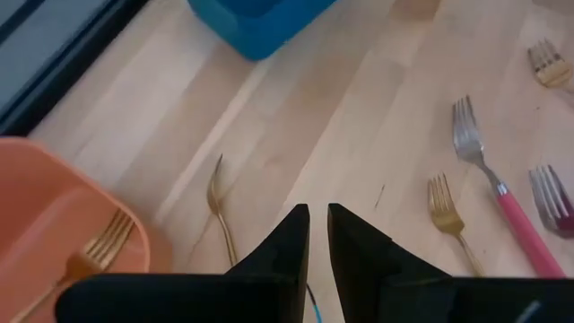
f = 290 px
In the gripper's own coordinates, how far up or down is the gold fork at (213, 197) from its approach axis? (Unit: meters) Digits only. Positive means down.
0.062

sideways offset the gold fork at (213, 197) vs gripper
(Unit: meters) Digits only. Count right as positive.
-0.079

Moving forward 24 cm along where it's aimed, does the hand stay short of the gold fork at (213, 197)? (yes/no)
no

